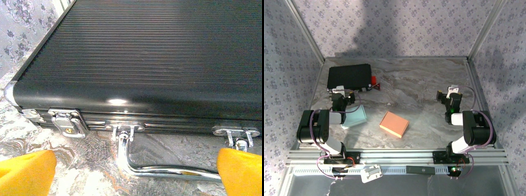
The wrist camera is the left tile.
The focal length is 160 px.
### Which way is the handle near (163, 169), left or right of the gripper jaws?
right

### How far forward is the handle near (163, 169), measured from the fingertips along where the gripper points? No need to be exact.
about 3 cm

